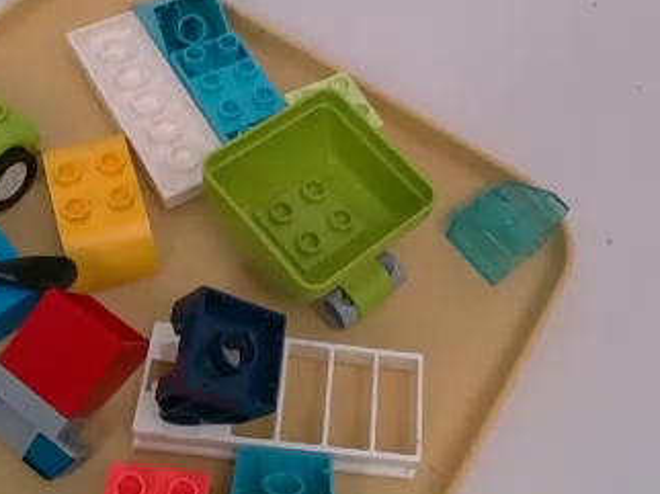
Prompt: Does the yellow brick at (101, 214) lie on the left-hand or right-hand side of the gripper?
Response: left

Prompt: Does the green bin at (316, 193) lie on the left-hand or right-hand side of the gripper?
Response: left

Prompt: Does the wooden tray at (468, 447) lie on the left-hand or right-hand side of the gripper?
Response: right

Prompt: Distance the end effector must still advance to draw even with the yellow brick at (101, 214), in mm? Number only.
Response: 186

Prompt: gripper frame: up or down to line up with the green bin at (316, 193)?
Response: down

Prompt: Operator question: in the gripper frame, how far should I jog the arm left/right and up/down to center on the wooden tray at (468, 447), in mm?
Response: 42 to the right, 149 down

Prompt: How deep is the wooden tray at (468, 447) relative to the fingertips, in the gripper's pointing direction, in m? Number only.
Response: 0.142

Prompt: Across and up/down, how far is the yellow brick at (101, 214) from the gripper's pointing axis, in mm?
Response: 93 to the left, 77 down

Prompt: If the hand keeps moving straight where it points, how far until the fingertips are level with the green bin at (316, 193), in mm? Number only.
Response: 205

